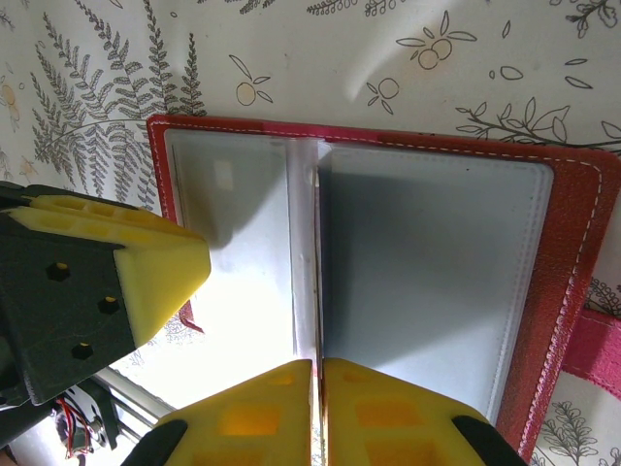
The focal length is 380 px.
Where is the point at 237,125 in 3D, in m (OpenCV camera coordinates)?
(-0.027, -0.038, 0.135)

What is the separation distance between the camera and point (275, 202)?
134 mm

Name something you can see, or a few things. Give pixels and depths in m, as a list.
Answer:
- holder [562,272]: 0.096 m

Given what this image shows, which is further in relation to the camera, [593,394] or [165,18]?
[165,18]

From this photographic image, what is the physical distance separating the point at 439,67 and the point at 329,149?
0.038 metres

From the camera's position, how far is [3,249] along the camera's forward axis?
10.3 centimetres

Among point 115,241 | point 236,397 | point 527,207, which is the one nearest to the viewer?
point 236,397

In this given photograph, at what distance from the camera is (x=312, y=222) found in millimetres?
128

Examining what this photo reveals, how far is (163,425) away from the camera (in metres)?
0.062

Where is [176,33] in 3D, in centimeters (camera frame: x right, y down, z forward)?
(-5.1, -7.4, 13.9)

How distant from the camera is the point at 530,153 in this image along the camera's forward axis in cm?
9.2

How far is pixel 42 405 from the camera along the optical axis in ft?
1.125

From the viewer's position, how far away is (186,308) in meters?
0.189

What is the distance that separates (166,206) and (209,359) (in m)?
0.091

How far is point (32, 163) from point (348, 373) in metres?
0.252

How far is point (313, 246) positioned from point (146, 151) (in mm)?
97

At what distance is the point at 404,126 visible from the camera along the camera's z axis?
108 mm
